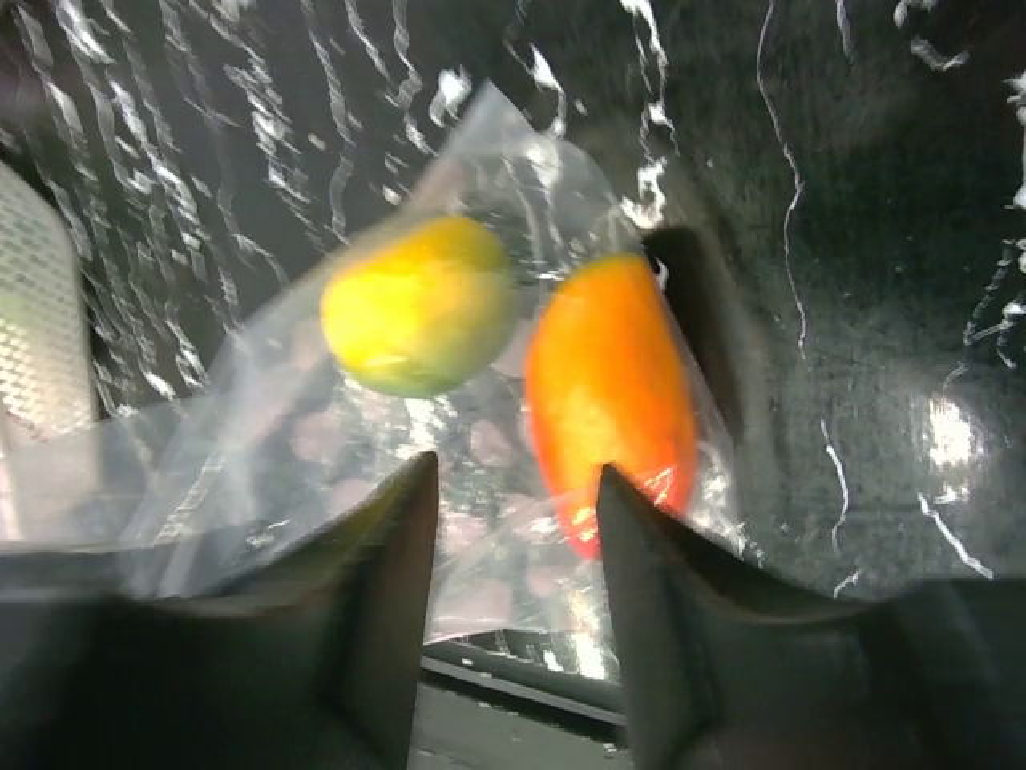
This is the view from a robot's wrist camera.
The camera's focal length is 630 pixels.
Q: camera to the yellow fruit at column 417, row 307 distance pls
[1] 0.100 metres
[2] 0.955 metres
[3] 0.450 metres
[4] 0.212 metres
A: [4] 0.212 metres
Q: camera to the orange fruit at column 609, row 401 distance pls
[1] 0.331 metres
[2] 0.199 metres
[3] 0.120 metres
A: [2] 0.199 metres
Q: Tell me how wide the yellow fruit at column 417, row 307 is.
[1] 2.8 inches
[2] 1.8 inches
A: [1] 2.8 inches
